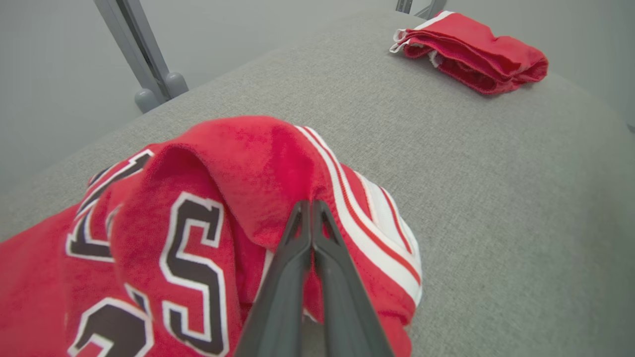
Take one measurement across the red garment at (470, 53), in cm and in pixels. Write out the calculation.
Actual size ~ 16.8 cm
Endpoints: (415, 27), (533, 82)
Size in pixels = sqrt((533 - 415)**2 + (82 - 27)**2) = 130 px
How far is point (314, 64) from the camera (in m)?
0.33
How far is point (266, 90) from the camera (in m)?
0.29
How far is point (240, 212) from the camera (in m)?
0.09
